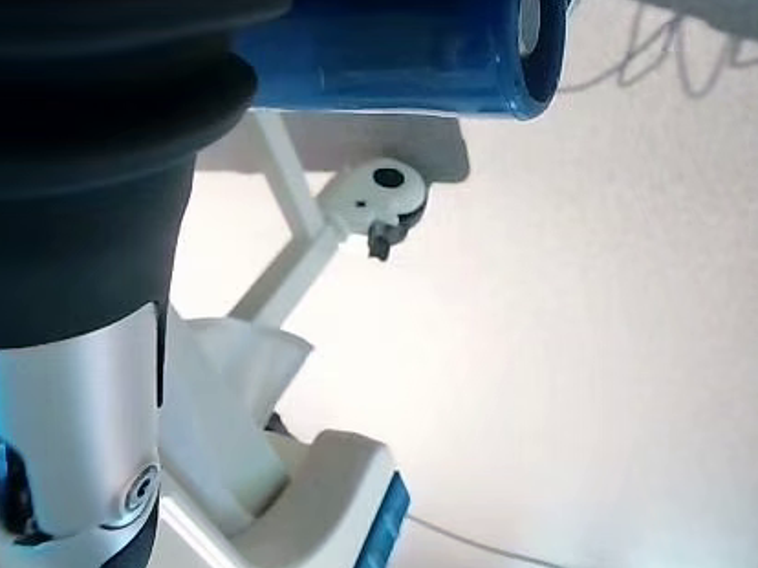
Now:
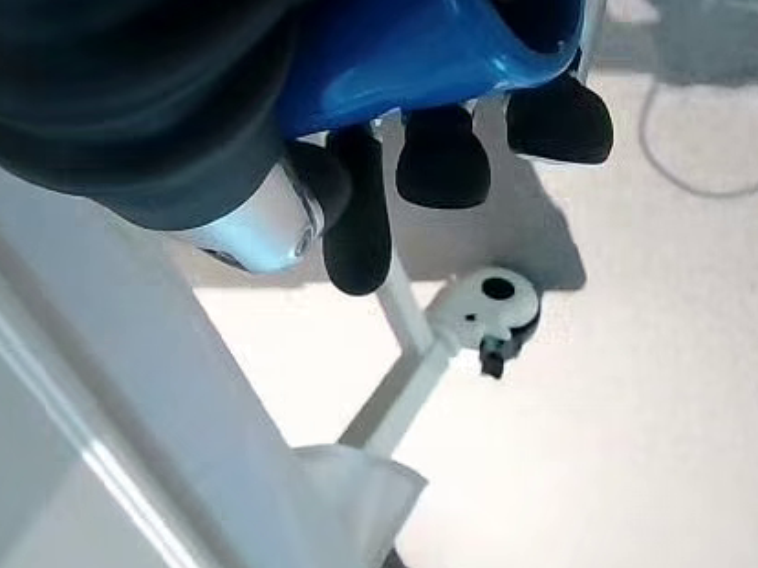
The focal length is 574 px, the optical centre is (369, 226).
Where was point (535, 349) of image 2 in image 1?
[420, 233]
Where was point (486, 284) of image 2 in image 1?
[377, 174]
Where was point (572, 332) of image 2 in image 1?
[453, 219]
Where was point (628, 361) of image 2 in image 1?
[501, 246]
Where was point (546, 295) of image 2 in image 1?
[433, 185]
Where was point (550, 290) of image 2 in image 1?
[437, 181]
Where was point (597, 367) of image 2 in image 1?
[474, 251]
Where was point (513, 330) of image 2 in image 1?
[401, 216]
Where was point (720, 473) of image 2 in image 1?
[567, 341]
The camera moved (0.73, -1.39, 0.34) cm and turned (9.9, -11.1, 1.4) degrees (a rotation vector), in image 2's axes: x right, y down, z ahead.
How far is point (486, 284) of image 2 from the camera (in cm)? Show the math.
Same point in image 1: (377, 174)
Lens distortion: small
With the camera's turn undone = (377, 174) rotated by (-9.9, 11.1, -1.4) degrees = (490, 272)
Shift in y = 272 − 284 = -12 px
Pixels from centre = 272 − 226 = 46 px
Depth = (focal length × move down − pixels from centre × move ahead) / shift = (574 × (-1.39) − 46 × 0.34) / (-12) = (-797.86 − 15.64) / (-12) = -813.5 / (-12) = 67.8 cm
